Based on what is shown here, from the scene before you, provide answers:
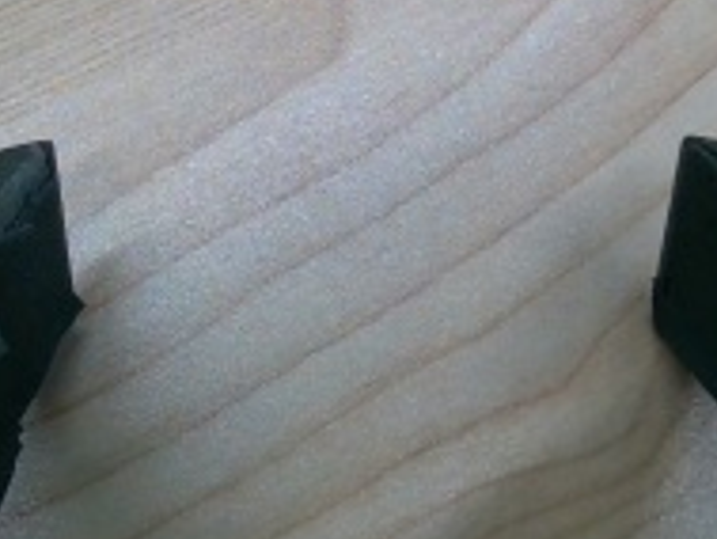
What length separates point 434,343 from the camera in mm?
104

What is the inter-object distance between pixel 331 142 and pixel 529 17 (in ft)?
0.121

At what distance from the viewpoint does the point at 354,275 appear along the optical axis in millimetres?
106

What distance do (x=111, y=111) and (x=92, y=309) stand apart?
0.095 ft

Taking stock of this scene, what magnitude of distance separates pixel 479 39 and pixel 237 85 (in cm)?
3.6

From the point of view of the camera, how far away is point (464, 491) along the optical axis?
98 mm

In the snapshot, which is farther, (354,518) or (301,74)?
(301,74)

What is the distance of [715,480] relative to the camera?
0.329 ft

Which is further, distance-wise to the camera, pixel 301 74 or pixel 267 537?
pixel 301 74

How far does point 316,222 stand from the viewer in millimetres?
109

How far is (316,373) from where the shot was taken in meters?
0.102

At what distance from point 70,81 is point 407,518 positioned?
0.074 meters

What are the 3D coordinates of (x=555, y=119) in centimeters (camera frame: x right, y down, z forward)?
(2.8, -2.1, 11.7)

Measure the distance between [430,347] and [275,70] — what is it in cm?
4.5

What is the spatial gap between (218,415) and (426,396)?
25mm

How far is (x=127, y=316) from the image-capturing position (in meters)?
0.103

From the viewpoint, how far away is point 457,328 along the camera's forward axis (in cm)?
10.5

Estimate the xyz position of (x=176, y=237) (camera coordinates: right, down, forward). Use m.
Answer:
(-0.024, -0.004, 0.107)

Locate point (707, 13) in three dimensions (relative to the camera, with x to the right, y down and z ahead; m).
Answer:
(0.052, -0.039, 0.125)

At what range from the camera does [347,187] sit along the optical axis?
0.111m
